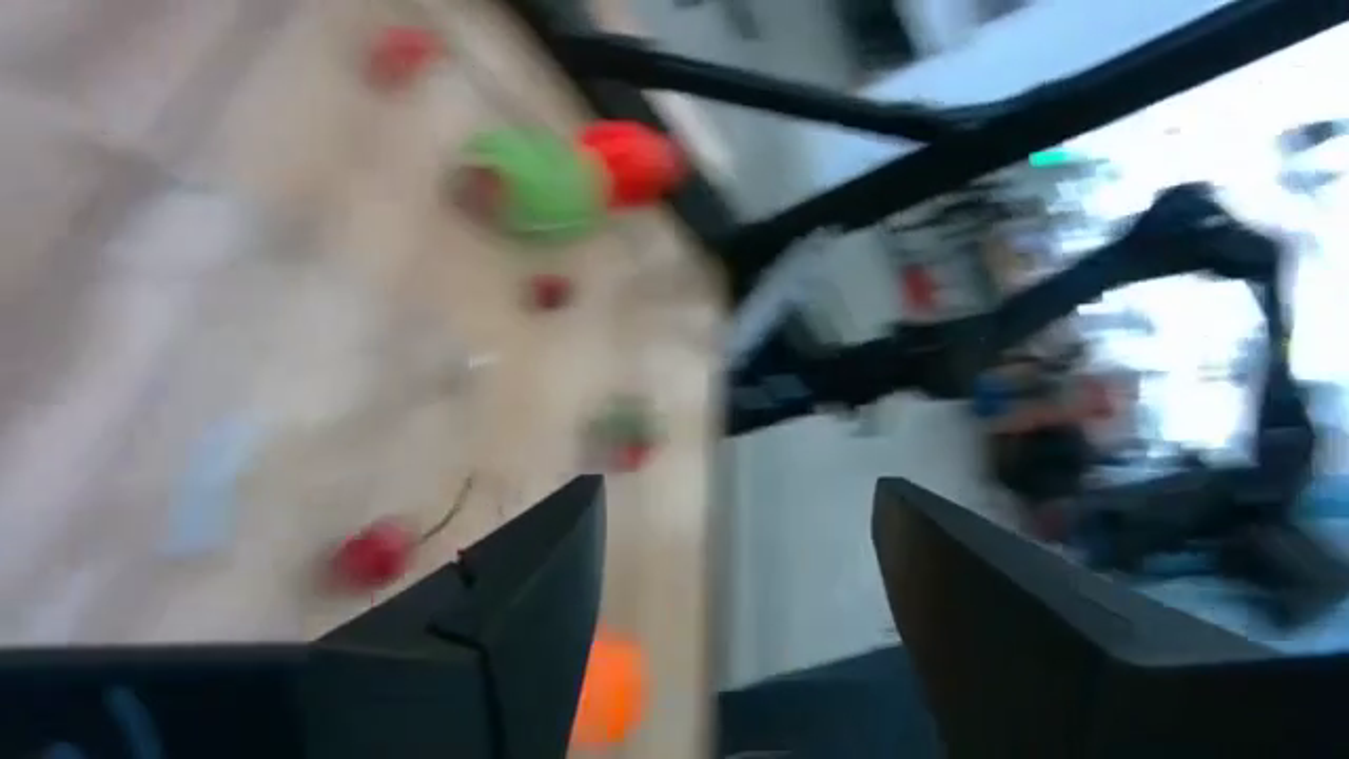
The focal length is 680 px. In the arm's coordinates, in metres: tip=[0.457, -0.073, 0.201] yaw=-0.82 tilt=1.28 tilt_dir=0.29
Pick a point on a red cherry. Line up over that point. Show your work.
Red cherry: pixel (372, 559)
Spot straight below the gripper: (177, 691)
Gap right in the image ≈ 0.043 m
Gap up in the image ≈ 0.056 m
Image right, in the arm's axes = (cos(yaw), sin(yaw)) = (cos(-0.82), sin(-0.82)) = (0.682, -0.731)
Image up, in the arm's axes = (-sin(yaw), cos(yaw)) = (0.731, 0.682)
Move = gap right * image right + gap up * image up = 0.043 * (0.682, -0.731) + 0.056 * (0.731, 0.682) = (0.070, 0.007) m
Goal = tip + move = (0.457, -0.073) + (0.070, 0.007) = (0.527, -0.066) m
Length of the move = sqrt(0.070^2 + 0.007^2) = 0.070 m
Lined up before the move (within 0.02 m)? 0.070 >= 0.02, so no
